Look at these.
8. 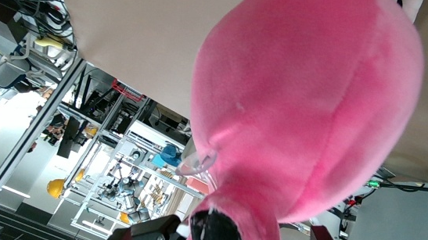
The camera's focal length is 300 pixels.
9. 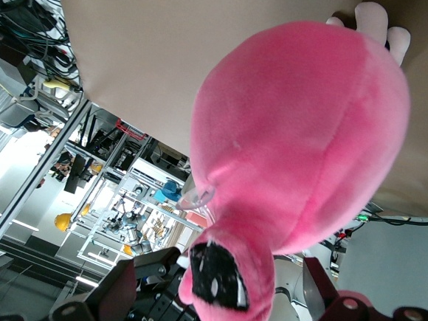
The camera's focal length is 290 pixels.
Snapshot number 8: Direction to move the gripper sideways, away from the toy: left.
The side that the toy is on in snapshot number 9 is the right.
